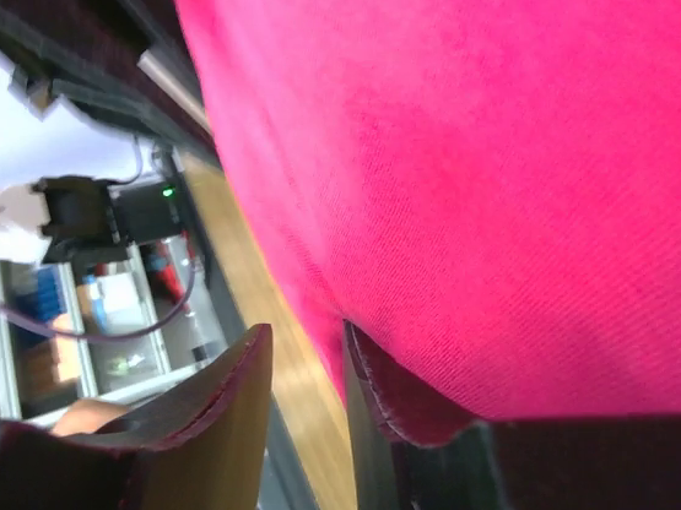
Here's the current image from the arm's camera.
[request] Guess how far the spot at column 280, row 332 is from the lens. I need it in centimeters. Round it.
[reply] The camera is 30 cm from the spot at column 280, row 332.
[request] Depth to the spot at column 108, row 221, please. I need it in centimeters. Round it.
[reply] 50 cm, roughly.
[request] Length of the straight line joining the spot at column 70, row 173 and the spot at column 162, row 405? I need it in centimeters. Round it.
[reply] About 83 cm.
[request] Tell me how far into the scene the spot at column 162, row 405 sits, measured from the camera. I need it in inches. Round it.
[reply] Estimated at 3 in.
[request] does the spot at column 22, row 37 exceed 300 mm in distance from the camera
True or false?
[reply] False
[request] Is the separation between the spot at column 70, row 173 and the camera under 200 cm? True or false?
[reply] True
